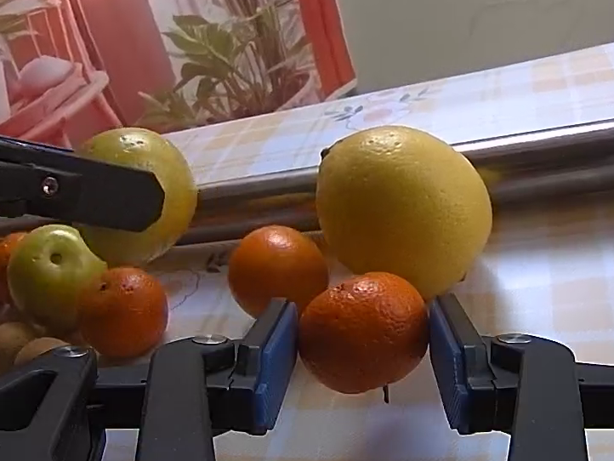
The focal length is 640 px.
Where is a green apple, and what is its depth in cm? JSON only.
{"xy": [54, 264], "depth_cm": 24.8}
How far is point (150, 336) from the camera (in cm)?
23.0
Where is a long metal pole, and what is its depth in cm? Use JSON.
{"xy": [593, 160], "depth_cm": 23.0}
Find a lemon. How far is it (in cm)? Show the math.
Location: (403, 206)
Edges: (318, 175), (487, 238)
Span in the image = √((487 - 318)² + (238 - 175)²) = 180 px
Real span ≈ 6.0 cm
Distance from the camera = focal length × real span / span in the image = 640 × 6.0 / 180 = 21.3 cm
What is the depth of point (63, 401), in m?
0.072
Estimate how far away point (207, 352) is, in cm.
9.8
